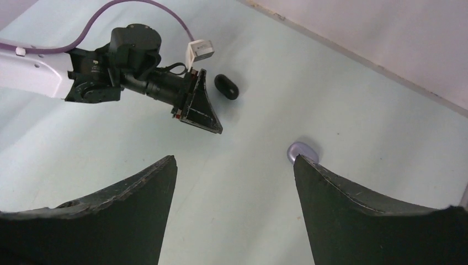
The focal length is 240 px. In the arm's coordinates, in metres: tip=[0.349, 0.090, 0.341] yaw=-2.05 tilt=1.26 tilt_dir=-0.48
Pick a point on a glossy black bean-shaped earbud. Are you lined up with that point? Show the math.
Glossy black bean-shaped earbud: at (226, 86)
Spot straight below the gripper: (238, 204)
Gap right in the picture ≈ -0.024 m
Gap up in the picture ≈ 0.239 m
Picture right, in the arm's axes = (cos(yaw), sin(yaw)) = (cos(-2.05), sin(-2.05)) = (-0.461, -0.887)
Picture up, in the arm's axes = (-sin(yaw), cos(yaw)) = (0.887, -0.461)
Move = gap right × picture right + gap up × picture up = -0.024 × (-0.461, -0.887) + 0.239 × (0.887, -0.461) = (0.223, -0.089) m
New position = tip + move = (0.349, 0.090) + (0.223, -0.089) = (0.572, 0.001) m
Distance to move = √(0.223² + (-0.089)²) = 0.240 m
Lined up (within 0.02 m)? 0.240 ≥ 0.02, so no
